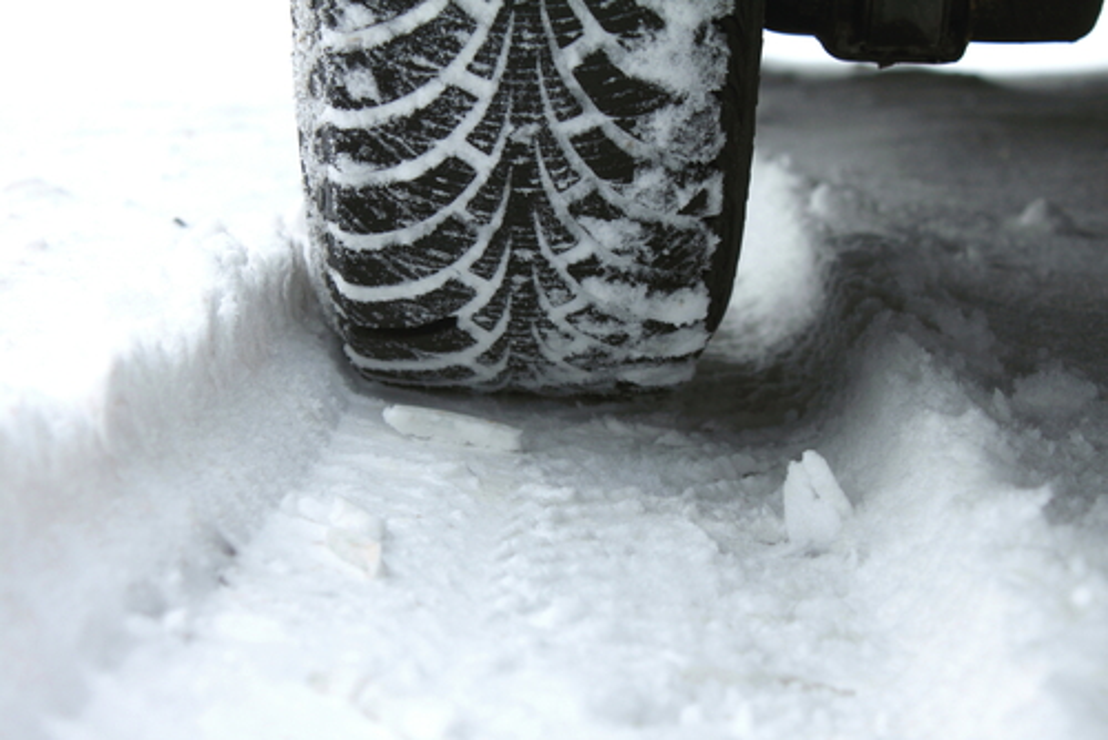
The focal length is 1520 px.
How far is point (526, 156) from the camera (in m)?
0.631
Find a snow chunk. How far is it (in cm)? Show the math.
Position in the image: (453, 428)
Edge pixels: (384, 415), (519, 442)
Size in pixels = √((519 - 384)² + (442 - 415)²) = 138 px
Actual size ≈ 6.2 cm
Distance = focal length × actual size / size in pixels = 1520 × 6.2 / 138 = 68.3 cm
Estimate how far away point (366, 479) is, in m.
0.640
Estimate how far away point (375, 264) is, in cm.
66.2
